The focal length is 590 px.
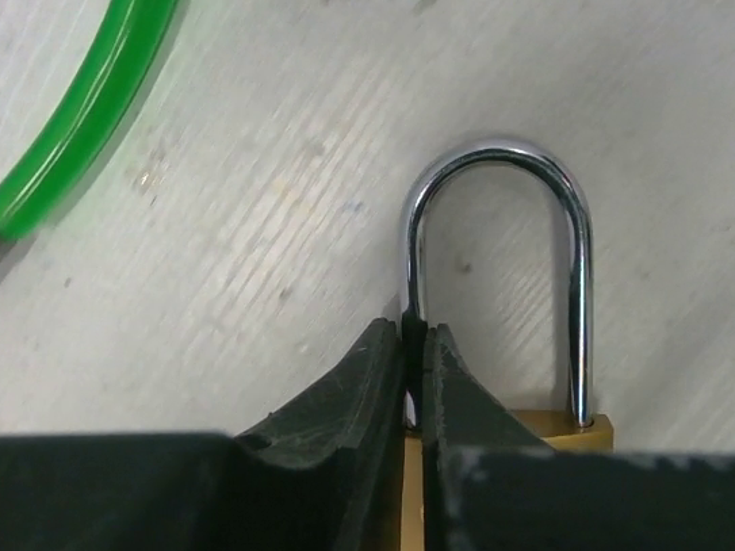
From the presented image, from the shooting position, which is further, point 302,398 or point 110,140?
point 110,140

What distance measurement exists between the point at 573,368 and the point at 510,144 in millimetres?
59

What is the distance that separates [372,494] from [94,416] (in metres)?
0.114

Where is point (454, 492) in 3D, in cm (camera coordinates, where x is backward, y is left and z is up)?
(-3.2, -0.5, -1.2)

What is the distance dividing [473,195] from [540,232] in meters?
0.019

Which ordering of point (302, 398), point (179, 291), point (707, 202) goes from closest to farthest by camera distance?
1. point (302, 398)
2. point (707, 202)
3. point (179, 291)

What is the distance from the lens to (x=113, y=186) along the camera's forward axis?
15.2 centimetres

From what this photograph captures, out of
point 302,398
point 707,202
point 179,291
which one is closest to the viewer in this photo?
point 302,398

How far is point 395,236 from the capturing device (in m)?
0.146

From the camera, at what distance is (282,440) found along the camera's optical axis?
7.7 centimetres

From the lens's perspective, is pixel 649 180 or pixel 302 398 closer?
pixel 302 398

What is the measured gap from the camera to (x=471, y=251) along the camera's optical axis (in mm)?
144

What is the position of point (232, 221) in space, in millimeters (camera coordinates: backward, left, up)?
(-150, 33, 14)

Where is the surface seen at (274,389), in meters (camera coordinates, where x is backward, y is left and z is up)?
(-0.159, 0.024, -0.030)

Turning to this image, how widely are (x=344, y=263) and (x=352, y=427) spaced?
2.79 inches

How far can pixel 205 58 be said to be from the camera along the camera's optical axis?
14.2 centimetres

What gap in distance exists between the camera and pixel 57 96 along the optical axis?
14.8 centimetres

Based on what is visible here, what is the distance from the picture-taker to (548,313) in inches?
5.74

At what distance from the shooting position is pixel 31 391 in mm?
167

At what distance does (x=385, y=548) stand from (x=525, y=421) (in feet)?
0.211

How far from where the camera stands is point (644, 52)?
13.0 cm
